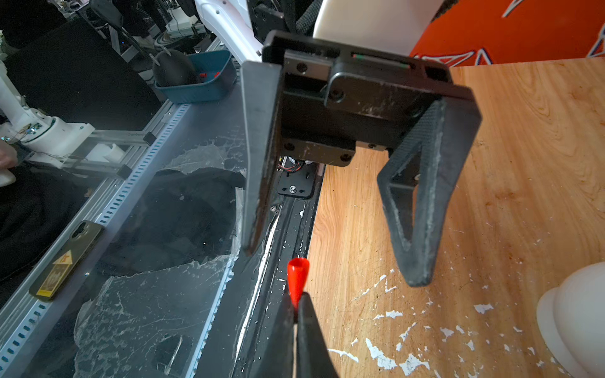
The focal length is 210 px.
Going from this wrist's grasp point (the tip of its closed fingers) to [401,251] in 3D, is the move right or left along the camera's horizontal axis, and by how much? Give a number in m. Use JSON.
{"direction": "right", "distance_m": 0.048}

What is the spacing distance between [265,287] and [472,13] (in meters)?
0.670

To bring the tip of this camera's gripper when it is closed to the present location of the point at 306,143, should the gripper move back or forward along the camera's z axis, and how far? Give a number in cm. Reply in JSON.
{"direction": "forward", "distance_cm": 3.3}

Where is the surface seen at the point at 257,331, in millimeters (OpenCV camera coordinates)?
(-54, 196, 304)

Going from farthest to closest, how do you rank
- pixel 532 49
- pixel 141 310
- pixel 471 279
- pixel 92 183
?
pixel 92 183, pixel 532 49, pixel 141 310, pixel 471 279

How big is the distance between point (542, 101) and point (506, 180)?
0.644ft

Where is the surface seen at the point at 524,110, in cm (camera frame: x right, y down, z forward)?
(42.9, -12.8, 39.6)

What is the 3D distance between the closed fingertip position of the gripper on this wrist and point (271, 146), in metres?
0.067

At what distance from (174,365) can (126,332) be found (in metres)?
0.110

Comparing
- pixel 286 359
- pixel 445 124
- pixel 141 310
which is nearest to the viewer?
pixel 286 359

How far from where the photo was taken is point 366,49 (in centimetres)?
10.6

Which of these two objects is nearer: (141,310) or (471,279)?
(471,279)

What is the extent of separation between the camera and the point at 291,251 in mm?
354

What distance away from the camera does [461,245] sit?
30.2 centimetres

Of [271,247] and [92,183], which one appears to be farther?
[92,183]

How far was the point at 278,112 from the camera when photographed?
94 millimetres

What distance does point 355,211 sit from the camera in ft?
1.197

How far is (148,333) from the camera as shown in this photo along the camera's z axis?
1.098 ft

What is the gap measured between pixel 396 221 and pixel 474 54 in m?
0.640

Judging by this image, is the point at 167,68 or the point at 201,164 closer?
the point at 201,164

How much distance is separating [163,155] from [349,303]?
0.560 m

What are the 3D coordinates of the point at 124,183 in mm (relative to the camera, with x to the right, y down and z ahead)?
(-443, -2, 547)

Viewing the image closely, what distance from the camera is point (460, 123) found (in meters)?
0.092

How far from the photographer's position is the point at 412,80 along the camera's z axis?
0.100 m

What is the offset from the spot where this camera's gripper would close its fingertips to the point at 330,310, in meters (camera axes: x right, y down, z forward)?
(0.047, 0.114, 0.201)

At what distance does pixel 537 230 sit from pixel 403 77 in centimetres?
35.8

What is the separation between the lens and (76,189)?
0.611m
